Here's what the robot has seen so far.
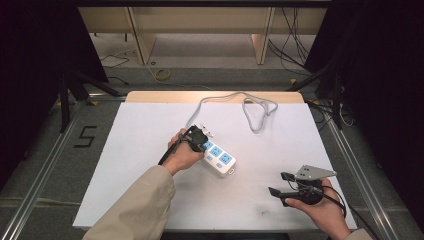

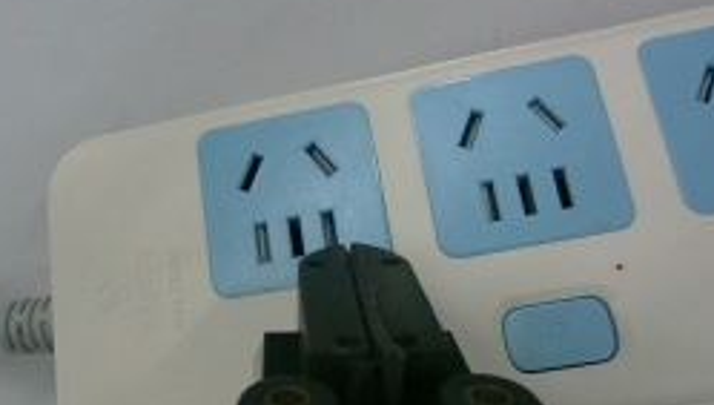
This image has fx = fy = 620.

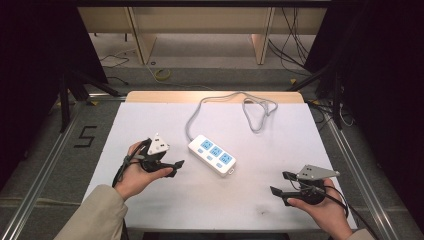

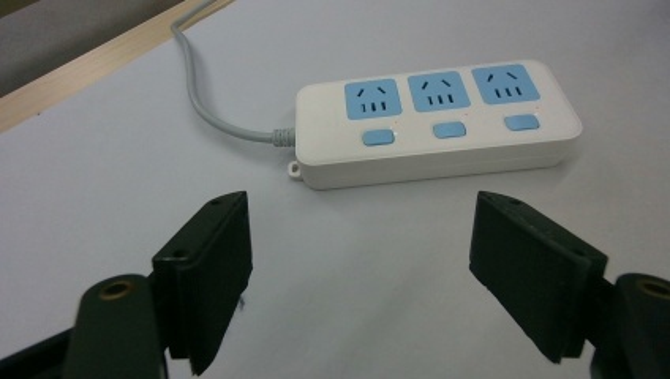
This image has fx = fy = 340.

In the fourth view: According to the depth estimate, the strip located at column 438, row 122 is 207 mm from the camera.
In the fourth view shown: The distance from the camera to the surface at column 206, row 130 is 266 mm.
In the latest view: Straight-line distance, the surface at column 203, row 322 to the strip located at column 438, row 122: 177 mm.
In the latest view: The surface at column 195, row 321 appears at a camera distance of 70 mm.
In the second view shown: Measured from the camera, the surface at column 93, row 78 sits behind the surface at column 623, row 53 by 43 mm.
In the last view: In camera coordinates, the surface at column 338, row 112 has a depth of 219 mm.
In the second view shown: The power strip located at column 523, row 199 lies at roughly 115 mm from the camera.
